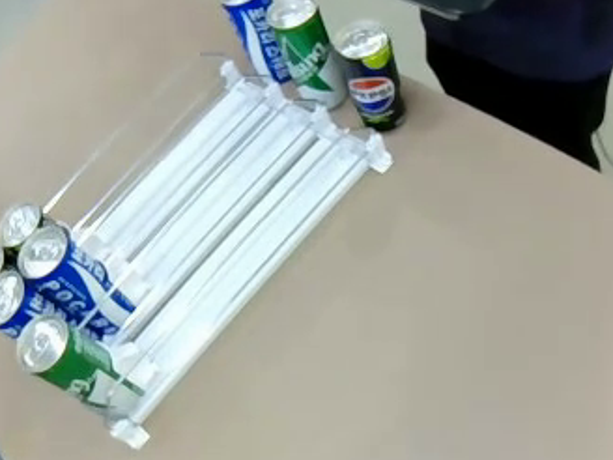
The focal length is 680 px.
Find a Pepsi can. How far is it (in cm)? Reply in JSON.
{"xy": [363, 43], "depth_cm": 59.2}
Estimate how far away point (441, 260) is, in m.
0.61
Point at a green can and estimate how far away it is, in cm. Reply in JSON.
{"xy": [55, 352], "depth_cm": 51.7}
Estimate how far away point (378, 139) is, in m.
0.65
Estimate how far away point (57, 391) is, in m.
0.68
